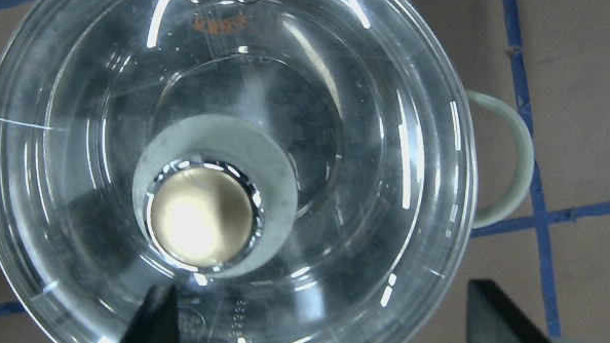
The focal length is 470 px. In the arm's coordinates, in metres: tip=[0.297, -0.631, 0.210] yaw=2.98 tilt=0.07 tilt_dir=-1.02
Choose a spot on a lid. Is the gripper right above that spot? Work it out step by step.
Lid: at (225, 79)
Spot straight below the gripper: (313, 195)
Offset right in the image ≈ -0.059 m
Offset up in the image ≈ 0.081 m
Image right, in the arm's axes = (cos(yaw), sin(yaw)) = (cos(2.98), sin(2.98)) = (-0.987, 0.161)
Image up, in the arm's axes = (-sin(yaw), cos(yaw)) = (-0.161, -0.987)
Move = offset right · image right + offset up · image up = -0.059 · (-0.987, 0.161) + 0.081 · (-0.161, -0.987) = (0.045, -0.089) m
Goal = tip + move = (0.297, -0.631) + (0.045, -0.089) = (0.342, -0.720) m
Length of the move = √(0.045² + (-0.089)²) = 0.100 m
Lined up (within 0.02 m)? 0.100 ≥ 0.02, so no
